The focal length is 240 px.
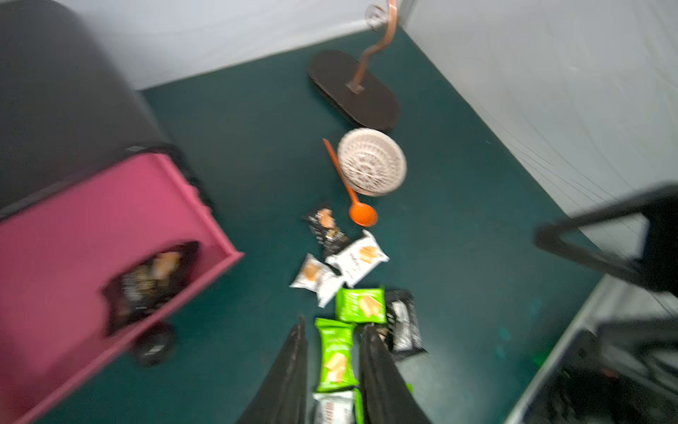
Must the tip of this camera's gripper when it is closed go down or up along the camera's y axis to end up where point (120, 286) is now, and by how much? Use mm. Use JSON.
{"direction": "down", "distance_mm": 21}

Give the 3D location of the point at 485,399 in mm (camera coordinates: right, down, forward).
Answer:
(215, 261, 342)

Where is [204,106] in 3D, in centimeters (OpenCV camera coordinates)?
(-23.2, -16.5, 41.8)

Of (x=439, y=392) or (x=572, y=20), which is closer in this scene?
(x=439, y=392)

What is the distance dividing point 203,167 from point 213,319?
21.4cm

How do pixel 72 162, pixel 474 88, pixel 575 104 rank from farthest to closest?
1. pixel 474 88
2. pixel 575 104
3. pixel 72 162

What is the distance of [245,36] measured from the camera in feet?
1.437

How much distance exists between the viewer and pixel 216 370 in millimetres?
292

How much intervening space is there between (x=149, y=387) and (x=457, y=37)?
808 mm

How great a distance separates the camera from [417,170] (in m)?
0.466

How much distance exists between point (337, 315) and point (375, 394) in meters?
0.287

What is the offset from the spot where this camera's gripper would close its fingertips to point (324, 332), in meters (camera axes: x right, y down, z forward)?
(-0.016, 0.108, 0.223)

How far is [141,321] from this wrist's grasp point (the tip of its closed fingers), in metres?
0.213

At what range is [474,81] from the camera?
0.566m

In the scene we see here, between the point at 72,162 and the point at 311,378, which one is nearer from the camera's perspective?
the point at 72,162

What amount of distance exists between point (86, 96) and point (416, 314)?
1.459ft

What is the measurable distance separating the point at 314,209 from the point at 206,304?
7.70 inches

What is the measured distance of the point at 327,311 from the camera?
34.3 cm

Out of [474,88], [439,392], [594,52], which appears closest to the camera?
[439,392]

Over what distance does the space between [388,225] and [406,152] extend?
0.515 feet

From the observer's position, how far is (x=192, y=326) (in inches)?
11.94

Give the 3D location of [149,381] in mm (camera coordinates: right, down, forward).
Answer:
(-218, 191, 276)

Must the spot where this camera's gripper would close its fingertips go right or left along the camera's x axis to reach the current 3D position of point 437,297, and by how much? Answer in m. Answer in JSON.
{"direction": "right", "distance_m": 0.164}

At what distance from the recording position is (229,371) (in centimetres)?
29.5

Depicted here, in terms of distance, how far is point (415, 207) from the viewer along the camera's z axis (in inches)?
17.14

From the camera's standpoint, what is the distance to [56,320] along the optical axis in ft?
0.737
